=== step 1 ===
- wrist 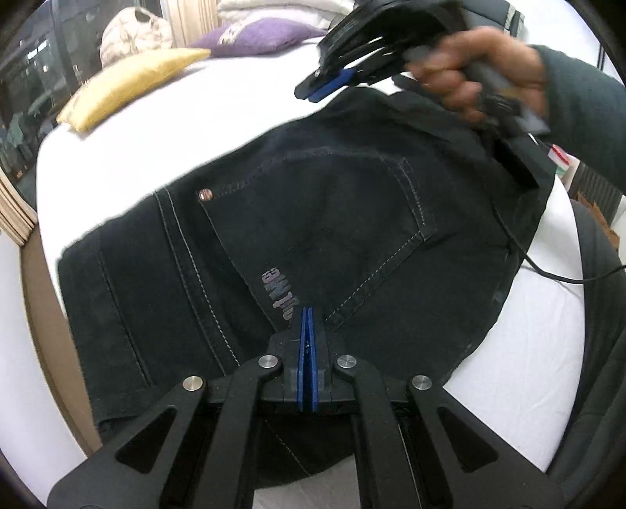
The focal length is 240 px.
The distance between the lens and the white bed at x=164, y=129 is 0.31 m.
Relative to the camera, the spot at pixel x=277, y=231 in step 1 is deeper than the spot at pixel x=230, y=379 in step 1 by 0.10 m.
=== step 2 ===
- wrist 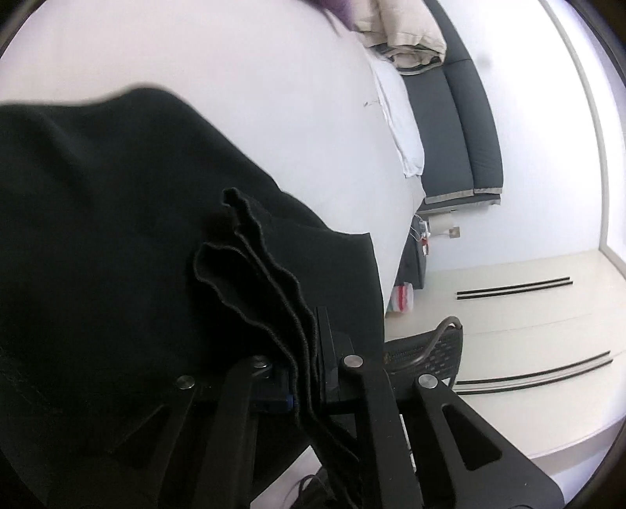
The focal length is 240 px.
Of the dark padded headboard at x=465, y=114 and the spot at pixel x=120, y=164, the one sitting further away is the dark padded headboard at x=465, y=114.
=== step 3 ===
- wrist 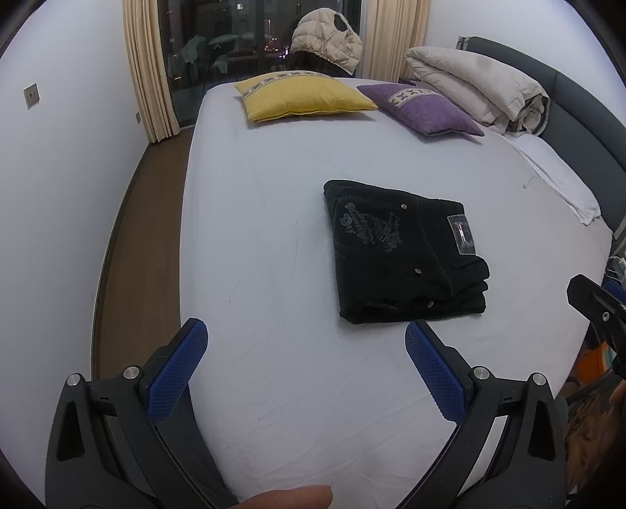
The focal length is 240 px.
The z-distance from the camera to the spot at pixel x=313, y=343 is 0.28 m.
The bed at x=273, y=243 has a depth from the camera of 0.38 m.
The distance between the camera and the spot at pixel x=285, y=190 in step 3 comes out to 0.48 m.
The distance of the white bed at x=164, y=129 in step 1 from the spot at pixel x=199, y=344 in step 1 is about 0.37 m.
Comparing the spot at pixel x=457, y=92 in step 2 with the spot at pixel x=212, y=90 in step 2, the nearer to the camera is the spot at pixel x=212, y=90 in step 2.
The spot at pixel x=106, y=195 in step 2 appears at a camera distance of 0.09 m.
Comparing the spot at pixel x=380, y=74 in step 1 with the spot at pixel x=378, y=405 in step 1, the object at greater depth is the spot at pixel x=380, y=74 in step 1.
